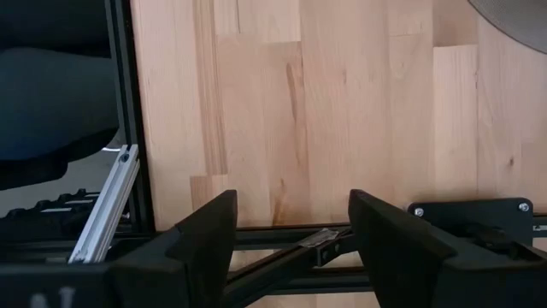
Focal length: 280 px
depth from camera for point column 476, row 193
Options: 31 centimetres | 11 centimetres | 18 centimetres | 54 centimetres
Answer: 31 centimetres
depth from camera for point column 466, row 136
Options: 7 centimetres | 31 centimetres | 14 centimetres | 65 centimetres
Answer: 31 centimetres
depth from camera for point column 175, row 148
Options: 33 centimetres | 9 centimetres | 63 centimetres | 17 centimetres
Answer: 33 centimetres
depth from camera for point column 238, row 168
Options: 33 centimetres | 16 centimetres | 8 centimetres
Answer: 33 centimetres
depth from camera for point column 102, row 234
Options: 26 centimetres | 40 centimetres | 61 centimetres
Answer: 26 centimetres
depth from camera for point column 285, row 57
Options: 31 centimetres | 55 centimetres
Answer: 31 centimetres
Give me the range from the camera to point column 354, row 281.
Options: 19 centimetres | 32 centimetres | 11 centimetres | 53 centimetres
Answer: 32 centimetres
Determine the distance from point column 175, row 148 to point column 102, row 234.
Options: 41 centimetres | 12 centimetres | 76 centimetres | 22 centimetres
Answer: 12 centimetres
